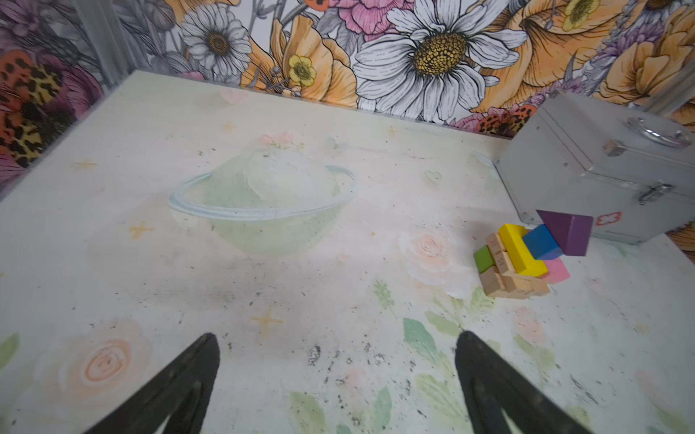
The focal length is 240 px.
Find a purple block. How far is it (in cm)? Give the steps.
Position in the image: (568, 226)
Endpoints: (561, 248), (565, 213)
Apparent span = √((565 − 561)² + (248 − 213)²) = 35 px
Real span ≈ 3.6 cm
Distance = focal length × real span ÷ apparent span = 240 × 3.6 ÷ 35 = 24.7 cm
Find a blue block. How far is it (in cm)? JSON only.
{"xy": [541, 245], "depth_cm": 28.3}
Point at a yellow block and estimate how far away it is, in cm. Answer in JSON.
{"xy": [529, 267], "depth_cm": 28.2}
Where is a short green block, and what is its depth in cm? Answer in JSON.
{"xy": [483, 256], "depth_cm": 34.9}
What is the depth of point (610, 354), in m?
0.320
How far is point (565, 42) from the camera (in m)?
0.496
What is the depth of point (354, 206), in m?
0.382
